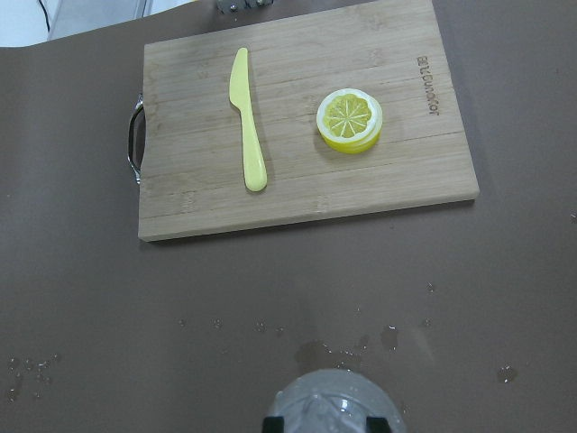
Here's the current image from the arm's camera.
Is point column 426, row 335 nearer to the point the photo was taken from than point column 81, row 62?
yes

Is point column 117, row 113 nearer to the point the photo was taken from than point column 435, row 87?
no

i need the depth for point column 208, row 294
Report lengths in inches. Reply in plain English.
15.9 inches or so.

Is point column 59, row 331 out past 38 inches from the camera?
no

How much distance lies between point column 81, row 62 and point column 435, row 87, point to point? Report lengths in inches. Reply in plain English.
It comes to 16.6 inches.

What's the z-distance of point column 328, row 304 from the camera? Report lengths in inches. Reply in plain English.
About 15.1 inches.

